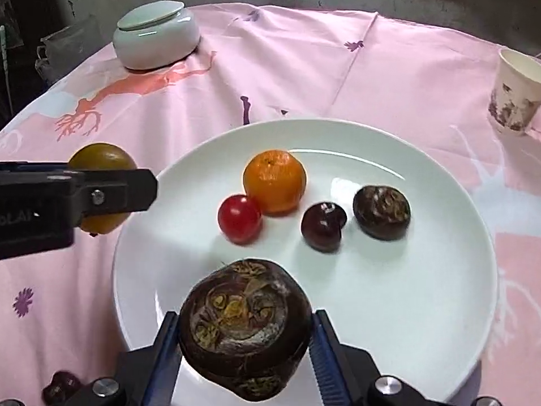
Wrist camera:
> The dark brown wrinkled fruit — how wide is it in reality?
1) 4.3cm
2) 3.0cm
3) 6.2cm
1)
